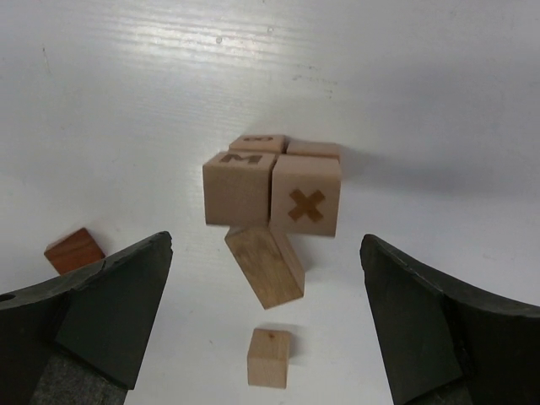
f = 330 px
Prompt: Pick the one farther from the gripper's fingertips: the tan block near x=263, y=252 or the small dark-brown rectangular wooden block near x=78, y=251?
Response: The small dark-brown rectangular wooden block.

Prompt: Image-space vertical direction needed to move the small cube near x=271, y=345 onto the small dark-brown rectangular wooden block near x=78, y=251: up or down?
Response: Up.

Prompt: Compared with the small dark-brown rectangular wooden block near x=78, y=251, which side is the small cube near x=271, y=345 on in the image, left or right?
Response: Right.

